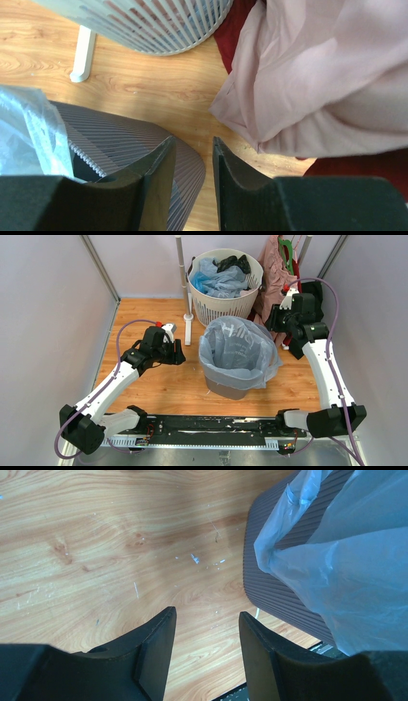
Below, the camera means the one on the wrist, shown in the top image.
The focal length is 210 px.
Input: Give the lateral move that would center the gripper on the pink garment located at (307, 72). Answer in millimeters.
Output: Maybe 57 mm right.
